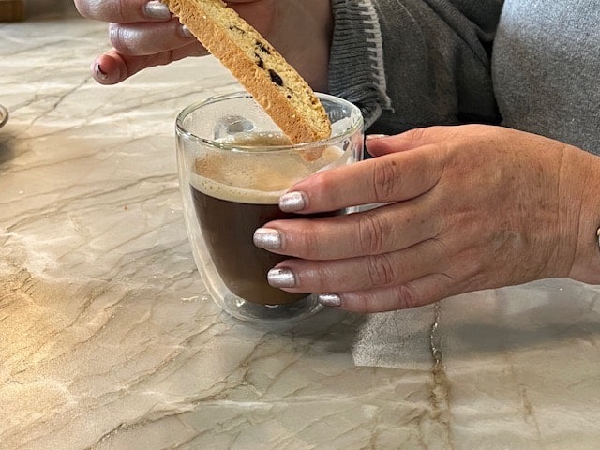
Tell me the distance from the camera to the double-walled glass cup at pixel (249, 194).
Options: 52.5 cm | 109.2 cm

52.5 cm

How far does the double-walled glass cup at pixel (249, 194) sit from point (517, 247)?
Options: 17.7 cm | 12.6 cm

12.6 cm

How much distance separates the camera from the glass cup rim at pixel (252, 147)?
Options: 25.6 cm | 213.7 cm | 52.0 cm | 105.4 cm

52.0 cm

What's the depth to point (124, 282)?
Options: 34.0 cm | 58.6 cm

58.6 cm

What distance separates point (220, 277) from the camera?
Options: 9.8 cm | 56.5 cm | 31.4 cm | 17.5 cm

56.5 cm

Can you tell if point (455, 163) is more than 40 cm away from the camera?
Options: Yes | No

Yes

